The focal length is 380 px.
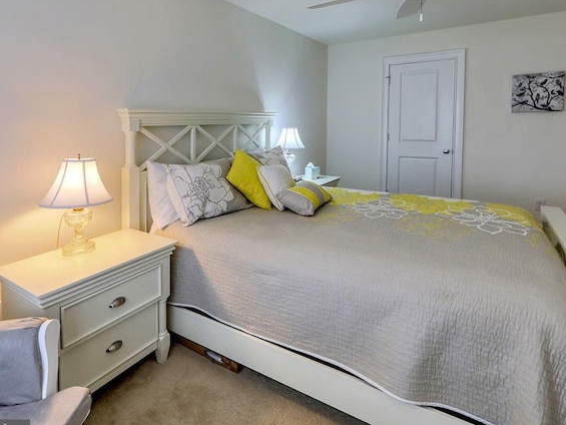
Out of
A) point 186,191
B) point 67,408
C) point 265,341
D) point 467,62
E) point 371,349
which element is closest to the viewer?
point 67,408

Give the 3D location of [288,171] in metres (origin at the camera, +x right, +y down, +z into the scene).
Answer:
(0.04, -0.30, 2.75)

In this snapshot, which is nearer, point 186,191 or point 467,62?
point 186,191

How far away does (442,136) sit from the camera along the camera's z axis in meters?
4.29

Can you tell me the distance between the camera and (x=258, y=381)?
6.44 ft

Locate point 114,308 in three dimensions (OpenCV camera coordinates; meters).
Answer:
(-0.79, 0.45, 1.76)

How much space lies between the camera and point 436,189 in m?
4.42

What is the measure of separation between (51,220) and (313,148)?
324 cm

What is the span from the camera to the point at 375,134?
468 centimetres

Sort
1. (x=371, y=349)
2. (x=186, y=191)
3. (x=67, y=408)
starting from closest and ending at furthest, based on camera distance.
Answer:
(x=67, y=408) → (x=371, y=349) → (x=186, y=191)

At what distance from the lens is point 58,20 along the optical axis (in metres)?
1.92

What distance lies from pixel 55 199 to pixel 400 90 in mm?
3912

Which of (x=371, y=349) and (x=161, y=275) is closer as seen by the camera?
(x=371, y=349)

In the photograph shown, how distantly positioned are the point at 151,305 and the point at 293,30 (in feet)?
10.4

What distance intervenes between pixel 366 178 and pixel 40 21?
12.4ft

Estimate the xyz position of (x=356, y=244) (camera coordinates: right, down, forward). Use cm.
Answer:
(35, 15, 181)

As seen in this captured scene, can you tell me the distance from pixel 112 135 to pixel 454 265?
199 centimetres

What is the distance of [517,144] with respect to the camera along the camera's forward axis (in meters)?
3.93

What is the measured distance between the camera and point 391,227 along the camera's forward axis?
213cm

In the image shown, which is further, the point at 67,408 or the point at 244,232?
the point at 244,232

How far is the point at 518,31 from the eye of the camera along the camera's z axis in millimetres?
3753

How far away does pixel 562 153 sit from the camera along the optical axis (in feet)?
12.4

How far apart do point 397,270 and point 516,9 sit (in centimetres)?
328
